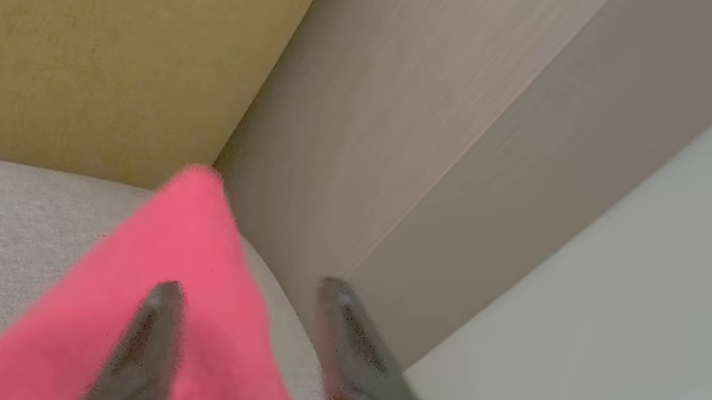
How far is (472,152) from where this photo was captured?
14.84 inches

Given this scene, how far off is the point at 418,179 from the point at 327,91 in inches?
4.66

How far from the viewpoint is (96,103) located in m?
0.39

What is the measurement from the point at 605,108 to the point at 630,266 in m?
0.15

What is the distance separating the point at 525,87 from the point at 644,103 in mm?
90

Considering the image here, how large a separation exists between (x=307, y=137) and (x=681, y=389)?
0.34 m

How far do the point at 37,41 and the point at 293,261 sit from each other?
0.834 feet

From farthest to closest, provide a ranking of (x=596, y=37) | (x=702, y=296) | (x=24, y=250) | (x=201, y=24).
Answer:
(x=702, y=296) > (x=201, y=24) > (x=596, y=37) > (x=24, y=250)

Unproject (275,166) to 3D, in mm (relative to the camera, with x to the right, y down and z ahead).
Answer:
(-71, -29, 491)

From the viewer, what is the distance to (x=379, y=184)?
1.368 ft

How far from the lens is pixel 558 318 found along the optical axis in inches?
19.87

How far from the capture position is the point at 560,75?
35.0cm

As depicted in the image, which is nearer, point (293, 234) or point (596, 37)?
point (596, 37)

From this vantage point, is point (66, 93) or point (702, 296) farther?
point (702, 296)

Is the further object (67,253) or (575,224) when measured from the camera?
(575,224)

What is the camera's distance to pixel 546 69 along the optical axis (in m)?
0.35

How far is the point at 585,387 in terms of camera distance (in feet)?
1.58

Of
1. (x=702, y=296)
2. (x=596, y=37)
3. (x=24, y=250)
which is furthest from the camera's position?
(x=702, y=296)

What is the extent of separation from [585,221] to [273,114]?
271 mm

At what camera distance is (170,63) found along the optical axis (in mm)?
396

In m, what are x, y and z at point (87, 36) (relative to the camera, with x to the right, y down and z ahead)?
(-0.177, -0.110, 0.350)

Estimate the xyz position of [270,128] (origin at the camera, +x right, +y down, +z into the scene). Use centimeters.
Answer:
(-7.8, -6.4, 50.2)

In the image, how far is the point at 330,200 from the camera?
1.462 feet
